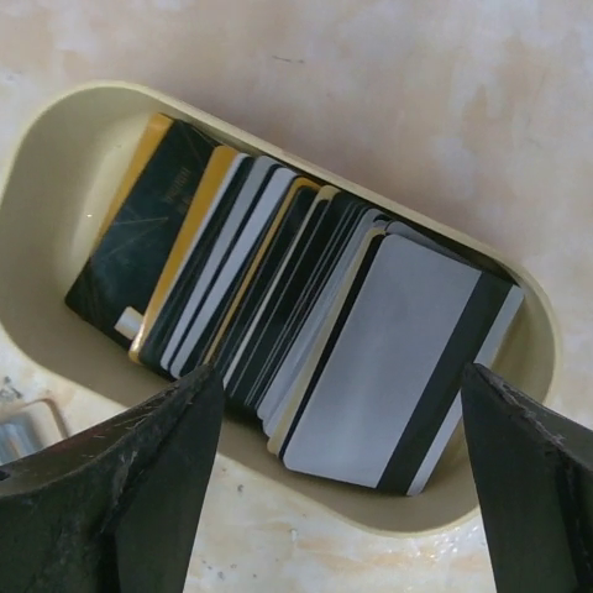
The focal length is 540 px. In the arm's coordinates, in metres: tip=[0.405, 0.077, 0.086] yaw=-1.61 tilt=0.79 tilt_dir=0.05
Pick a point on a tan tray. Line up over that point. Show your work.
Tan tray: at (77, 145)
Spot straight below the gripper: (351, 353)
Offset right in the picture ~ -0.101 m
Offset up in the picture ~ 0.072 m
Picture right, in the arm's axes = (cos(yaw), sin(yaw)) = (cos(-1.61), sin(-1.61)) = (-0.039, -0.999)
Picture up, in the arm's axes = (-sin(yaw), cos(yaw)) = (0.999, -0.039)
Move = offset right * picture right + offset up * picture up = -0.101 * (-0.039, -0.999) + 0.072 * (0.999, -0.039) = (0.076, 0.098) m
New position = tip + move = (0.405, 0.077) + (0.076, 0.098) = (0.481, 0.175) m
Length of the move = sqrt(0.076**2 + 0.098**2) = 0.124 m
Lined up to begin with (within 0.02 m)? 0.124 >= 0.02, so no
